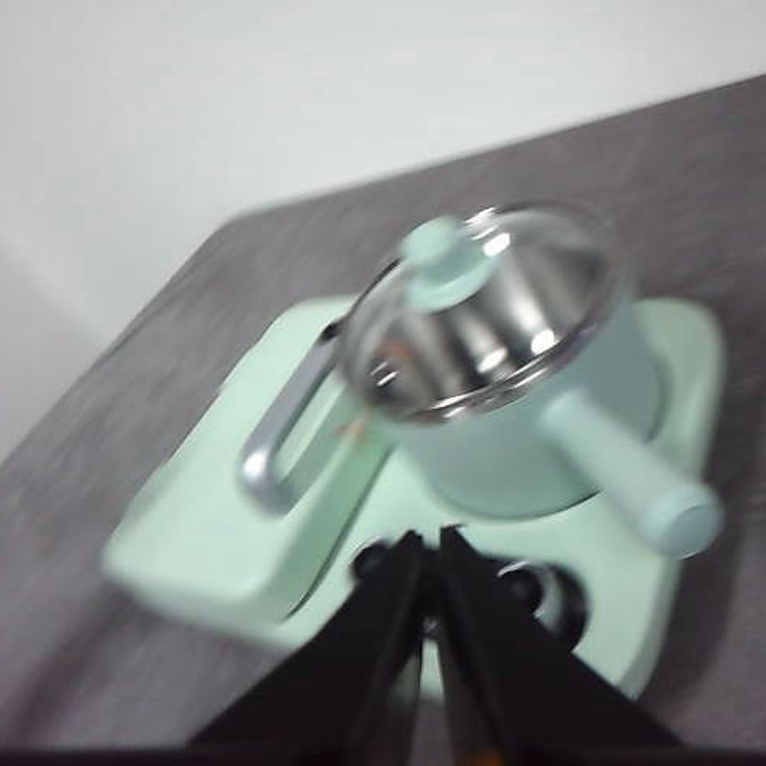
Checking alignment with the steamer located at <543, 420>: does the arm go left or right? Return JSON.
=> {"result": "right"}
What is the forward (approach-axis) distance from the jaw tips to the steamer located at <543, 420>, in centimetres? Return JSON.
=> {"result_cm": 18.9}
